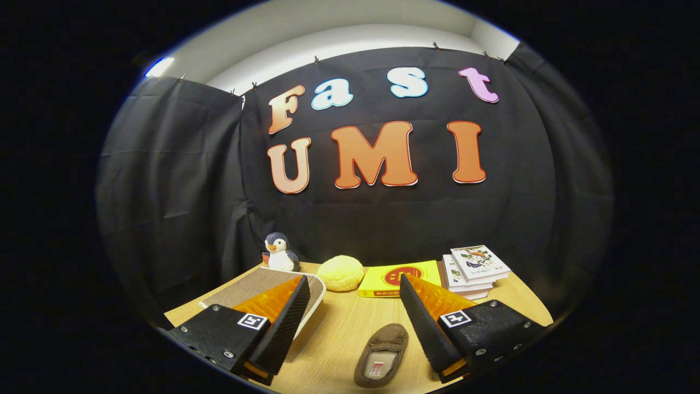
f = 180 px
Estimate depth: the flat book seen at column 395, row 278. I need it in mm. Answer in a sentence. The distance between the lens and the flat book seen at column 395, row 278 is 548mm.
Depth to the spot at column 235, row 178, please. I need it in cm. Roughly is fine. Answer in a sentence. The distance between the lens and the spot at column 235, row 178 is 97cm.
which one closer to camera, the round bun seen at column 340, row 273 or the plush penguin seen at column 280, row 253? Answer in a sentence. When the round bun seen at column 340, row 273 and the plush penguin seen at column 280, row 253 are compared by distance to the camera, the closer is the round bun.
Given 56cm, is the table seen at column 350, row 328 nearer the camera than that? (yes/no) Yes.
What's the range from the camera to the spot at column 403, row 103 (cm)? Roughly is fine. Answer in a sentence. The distance between the lens and the spot at column 403, row 103 is 67cm.
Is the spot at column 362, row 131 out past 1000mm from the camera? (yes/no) No.
